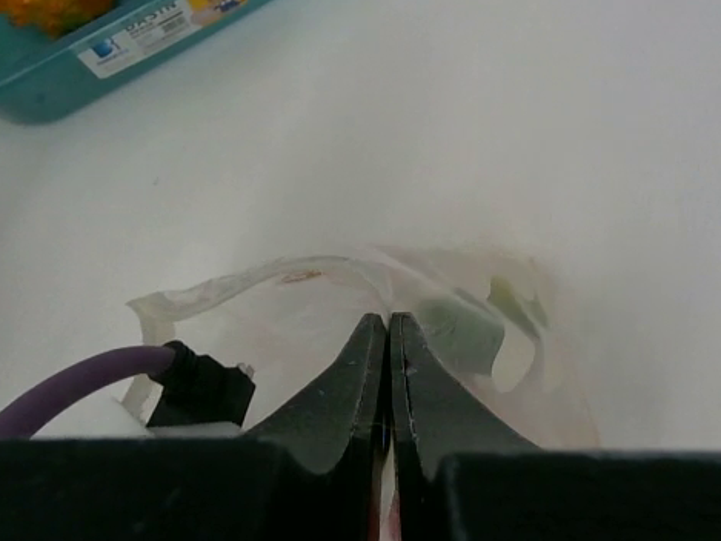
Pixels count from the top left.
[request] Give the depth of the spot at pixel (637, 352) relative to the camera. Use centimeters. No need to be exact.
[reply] roughly 36 centimeters
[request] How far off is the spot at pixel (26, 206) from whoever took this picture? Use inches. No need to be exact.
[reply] roughly 18 inches
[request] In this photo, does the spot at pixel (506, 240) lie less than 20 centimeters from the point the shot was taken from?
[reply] no
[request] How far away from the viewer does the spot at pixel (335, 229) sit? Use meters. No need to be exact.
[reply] roughly 0.42 meters
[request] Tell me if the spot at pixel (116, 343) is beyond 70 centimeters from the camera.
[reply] no
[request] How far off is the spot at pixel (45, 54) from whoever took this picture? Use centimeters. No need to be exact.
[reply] roughly 40 centimeters
